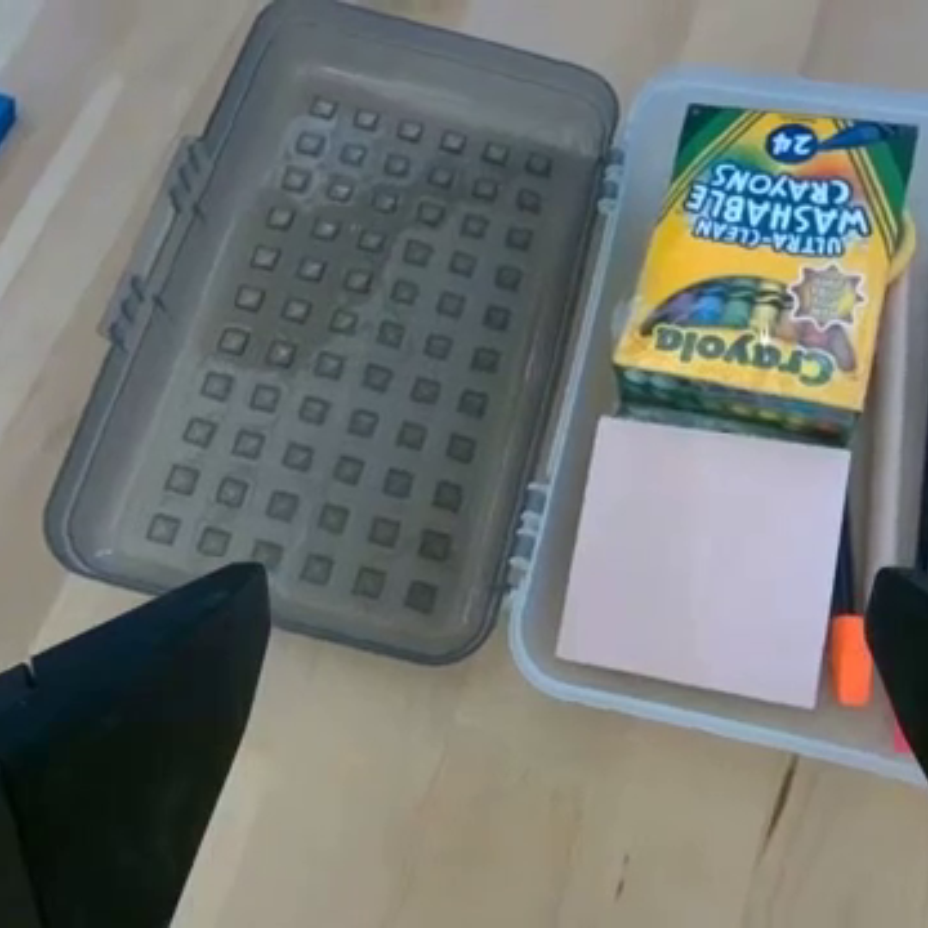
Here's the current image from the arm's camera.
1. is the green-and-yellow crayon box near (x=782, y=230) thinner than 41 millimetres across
No.
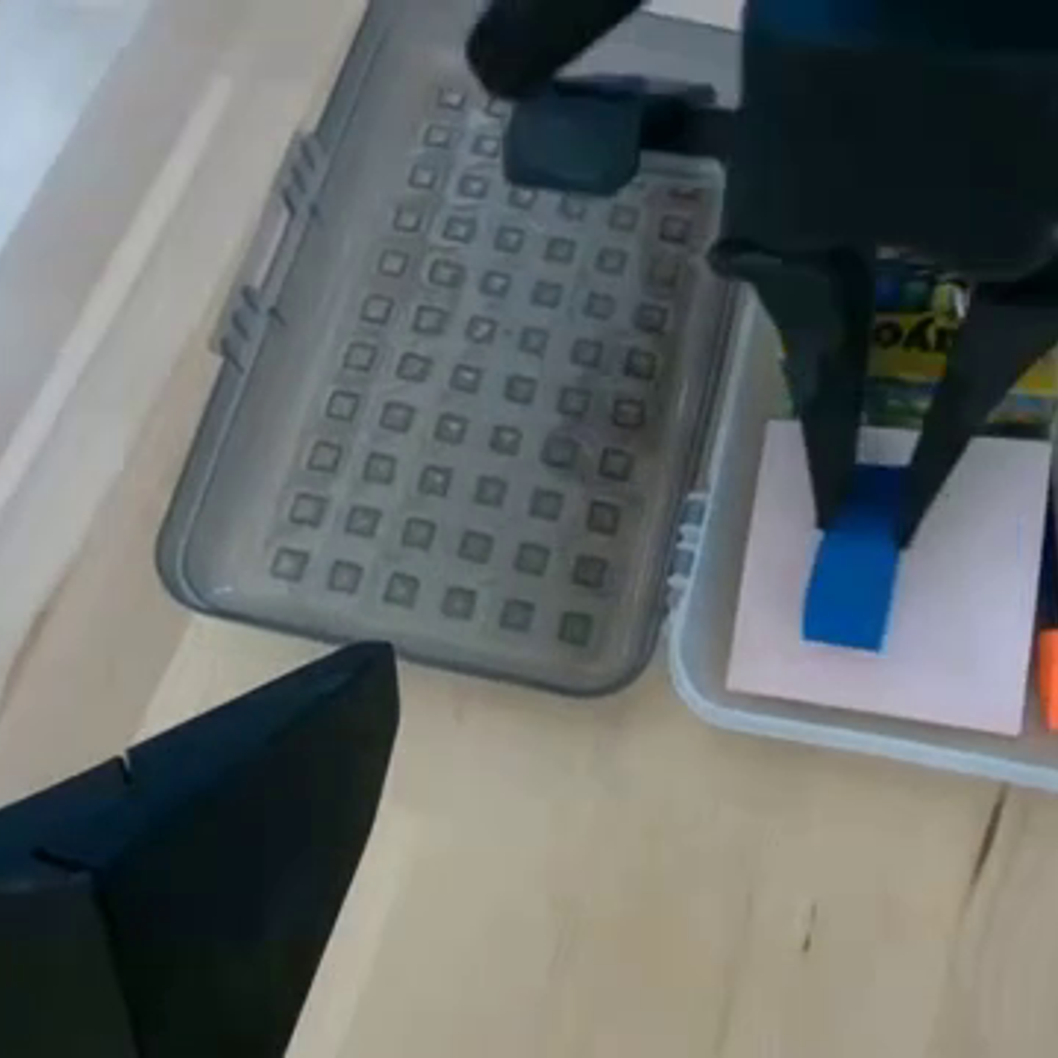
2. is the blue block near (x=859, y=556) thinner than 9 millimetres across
No.
